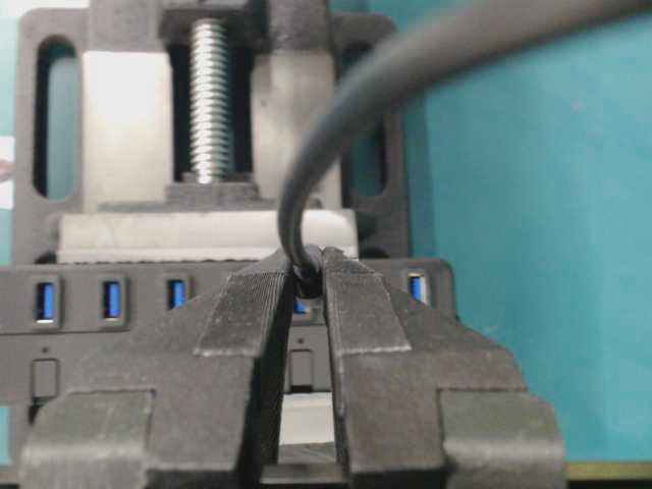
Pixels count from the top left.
I want to know how far pixel (x=596, y=267) is from the camera. Report lengths in m.
0.303
In this picture, how far from the camera is pixel (x=466, y=94)? Report lengths in m.
0.307
Checking: how far is pixel (x=497, y=236) from pixel (x=596, y=267)? Report lengths in m.
0.048
Judging by depth only, is pixel (x=523, y=162) nearer to the viewer than pixel (x=205, y=99)?
no
Is pixel (x=152, y=183) or is pixel (x=497, y=236) the farther one from the camera?
pixel (x=497, y=236)
Distance between pixel (x=471, y=158) and pixel (x=466, y=94) please
Report lengths in m.
0.031
